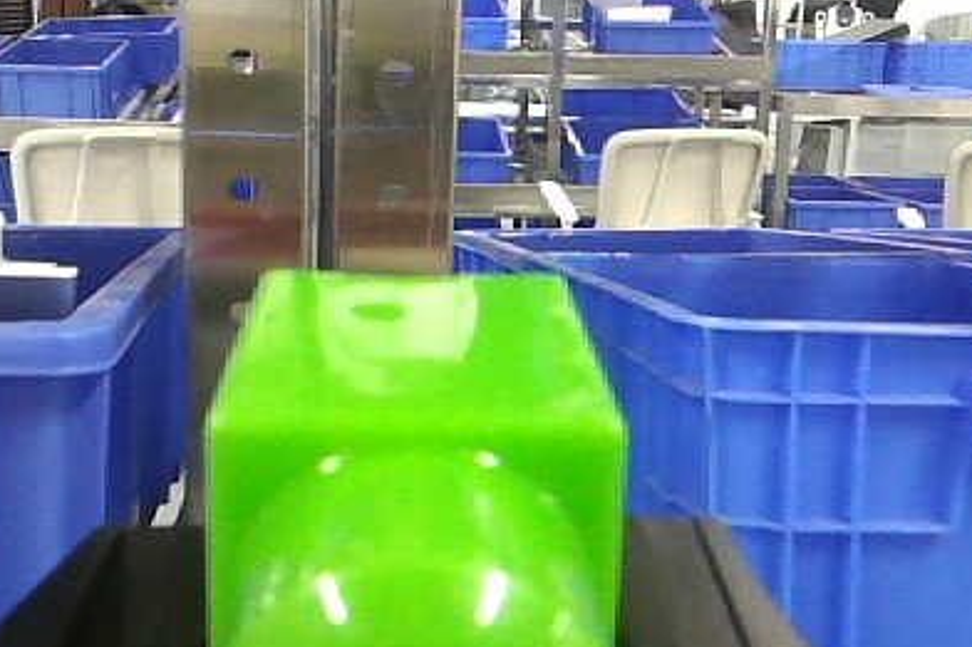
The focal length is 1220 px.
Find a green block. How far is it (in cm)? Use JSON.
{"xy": [415, 534], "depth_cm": 7.8}
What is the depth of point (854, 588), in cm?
43.7
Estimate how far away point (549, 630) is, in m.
0.076
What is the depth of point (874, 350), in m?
0.428
